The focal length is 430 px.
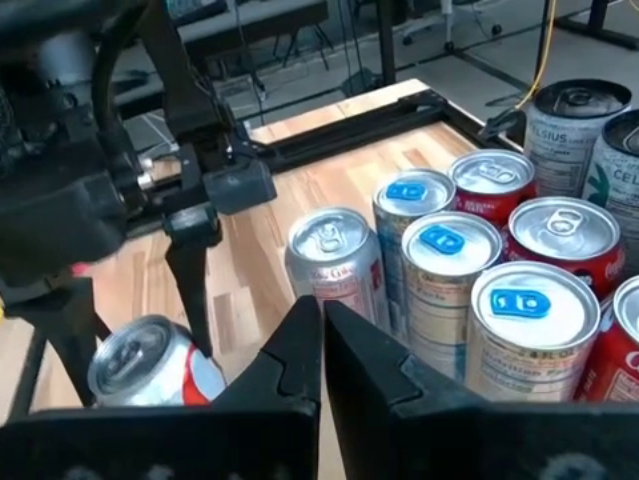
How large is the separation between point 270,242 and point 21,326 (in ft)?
1.093

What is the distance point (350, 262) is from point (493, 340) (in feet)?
0.315

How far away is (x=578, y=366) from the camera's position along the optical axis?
0.660 ft

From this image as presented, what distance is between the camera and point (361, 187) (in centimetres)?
61.3

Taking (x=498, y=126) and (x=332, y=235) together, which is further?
(x=498, y=126)

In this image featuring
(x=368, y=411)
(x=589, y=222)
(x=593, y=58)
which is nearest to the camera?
(x=368, y=411)

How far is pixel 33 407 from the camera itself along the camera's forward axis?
42.0cm

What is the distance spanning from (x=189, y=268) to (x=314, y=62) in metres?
3.654

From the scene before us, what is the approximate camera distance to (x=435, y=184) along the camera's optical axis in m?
0.286

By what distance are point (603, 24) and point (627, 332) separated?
3.698m

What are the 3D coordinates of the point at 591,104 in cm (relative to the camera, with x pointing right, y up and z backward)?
(17.2, 8.6, -28.3)

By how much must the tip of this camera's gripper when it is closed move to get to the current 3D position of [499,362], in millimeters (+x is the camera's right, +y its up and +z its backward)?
(80, -38, -94)

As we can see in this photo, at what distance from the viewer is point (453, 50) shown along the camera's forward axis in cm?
323.0

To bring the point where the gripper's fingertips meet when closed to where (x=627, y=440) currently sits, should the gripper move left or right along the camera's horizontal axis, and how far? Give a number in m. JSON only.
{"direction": "right", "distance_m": 0.023}

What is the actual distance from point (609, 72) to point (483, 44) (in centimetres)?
92.4

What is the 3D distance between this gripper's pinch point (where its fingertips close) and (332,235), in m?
0.174

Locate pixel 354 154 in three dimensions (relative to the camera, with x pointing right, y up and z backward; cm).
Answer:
(5.4, 13.4, -68.1)

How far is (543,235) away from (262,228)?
390 millimetres

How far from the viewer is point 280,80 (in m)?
3.434

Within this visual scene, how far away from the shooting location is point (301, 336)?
0.265 feet

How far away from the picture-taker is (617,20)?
313.8cm

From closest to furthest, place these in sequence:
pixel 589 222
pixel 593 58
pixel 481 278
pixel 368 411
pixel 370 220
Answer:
1. pixel 368 411
2. pixel 481 278
3. pixel 589 222
4. pixel 370 220
5. pixel 593 58

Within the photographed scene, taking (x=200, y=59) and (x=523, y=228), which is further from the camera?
(x=200, y=59)

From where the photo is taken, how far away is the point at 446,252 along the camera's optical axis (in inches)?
9.35

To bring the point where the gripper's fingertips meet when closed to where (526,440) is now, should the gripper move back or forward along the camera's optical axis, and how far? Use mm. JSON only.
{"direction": "back", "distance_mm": 73}

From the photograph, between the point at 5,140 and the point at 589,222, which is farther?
the point at 589,222

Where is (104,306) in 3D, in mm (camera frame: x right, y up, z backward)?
(-269, -82, -519)
